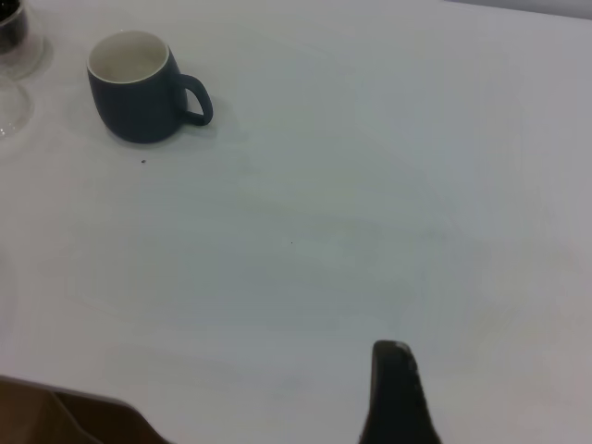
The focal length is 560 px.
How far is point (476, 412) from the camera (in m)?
0.456
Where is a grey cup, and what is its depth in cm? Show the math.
Location: (140, 88)
Edges: (94, 103), (181, 72)
Size in the image = √((181 - 94)² + (103 - 72)²) = 92 px
Physical size ≈ 9.2 cm
Distance = focal length × physical size / size in the image = 560 × 9.2 / 92 = 56.0 cm
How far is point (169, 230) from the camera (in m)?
0.551
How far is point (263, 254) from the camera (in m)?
0.535
